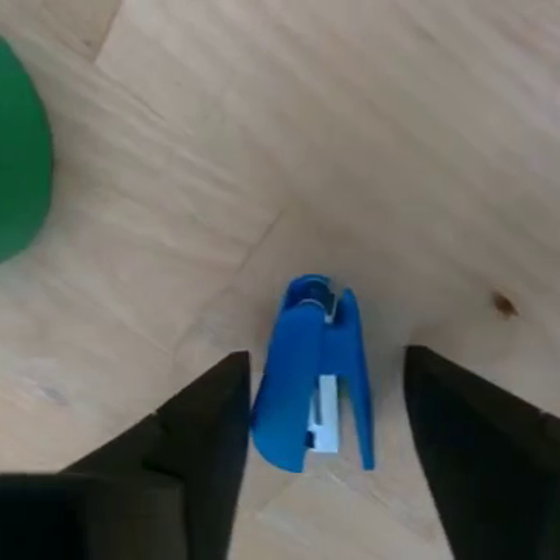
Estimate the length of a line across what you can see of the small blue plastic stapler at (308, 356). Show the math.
Actual size: about 3.7 cm
Endpoints: (305, 274), (313, 450)
Size in the image = sqrt((313 - 305)^2 + (450 - 274)^2) = 176 px
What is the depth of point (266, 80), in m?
0.09
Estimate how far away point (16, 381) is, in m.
0.14
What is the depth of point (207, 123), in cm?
9.6
